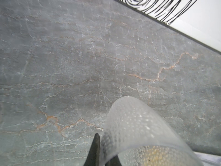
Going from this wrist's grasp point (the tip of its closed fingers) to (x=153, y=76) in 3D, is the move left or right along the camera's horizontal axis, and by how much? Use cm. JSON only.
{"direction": "right", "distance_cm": 11.1}

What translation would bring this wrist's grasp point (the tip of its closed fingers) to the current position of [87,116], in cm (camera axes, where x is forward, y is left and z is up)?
(6.8, 3.2, -0.4)

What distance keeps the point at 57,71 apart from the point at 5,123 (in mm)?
99

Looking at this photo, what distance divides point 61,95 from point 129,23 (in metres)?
0.229

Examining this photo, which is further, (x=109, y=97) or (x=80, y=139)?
(x=109, y=97)

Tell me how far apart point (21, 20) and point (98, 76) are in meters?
0.168

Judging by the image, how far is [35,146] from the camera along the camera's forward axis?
0.413ft

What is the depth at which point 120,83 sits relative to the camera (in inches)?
7.81

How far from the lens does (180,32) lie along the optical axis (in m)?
0.344

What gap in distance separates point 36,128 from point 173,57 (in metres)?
0.346

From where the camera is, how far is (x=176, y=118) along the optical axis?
9.00 inches

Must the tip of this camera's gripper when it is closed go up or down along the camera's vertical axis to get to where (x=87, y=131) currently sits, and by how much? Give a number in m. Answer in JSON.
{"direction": "down", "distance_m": 0.025}

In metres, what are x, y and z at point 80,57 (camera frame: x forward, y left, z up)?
(0.180, 0.059, 0.047)

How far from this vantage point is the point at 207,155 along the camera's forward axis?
0.747 feet

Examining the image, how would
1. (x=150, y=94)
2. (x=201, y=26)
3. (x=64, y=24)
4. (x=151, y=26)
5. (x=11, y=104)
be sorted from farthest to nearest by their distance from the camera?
1. (x=201, y=26)
2. (x=151, y=26)
3. (x=150, y=94)
4. (x=64, y=24)
5. (x=11, y=104)

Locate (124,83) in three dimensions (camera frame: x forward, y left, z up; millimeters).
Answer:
(201, -28, -1)

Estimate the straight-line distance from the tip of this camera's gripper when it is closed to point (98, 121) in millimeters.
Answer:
74

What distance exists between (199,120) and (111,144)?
0.294 metres

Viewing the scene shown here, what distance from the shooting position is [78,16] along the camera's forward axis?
19.8cm

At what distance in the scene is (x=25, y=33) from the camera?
0.503 feet

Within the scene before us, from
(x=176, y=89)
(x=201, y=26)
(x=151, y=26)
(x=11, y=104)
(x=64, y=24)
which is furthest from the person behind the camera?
(x=201, y=26)

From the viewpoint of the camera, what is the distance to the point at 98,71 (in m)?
0.187

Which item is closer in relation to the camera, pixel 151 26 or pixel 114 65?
pixel 114 65

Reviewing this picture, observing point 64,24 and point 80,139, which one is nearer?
point 80,139

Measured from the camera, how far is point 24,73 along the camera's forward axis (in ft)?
0.461

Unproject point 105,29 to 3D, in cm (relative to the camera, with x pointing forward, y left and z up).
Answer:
(21.6, 1.2, 11.6)

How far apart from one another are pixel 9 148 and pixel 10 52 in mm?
137
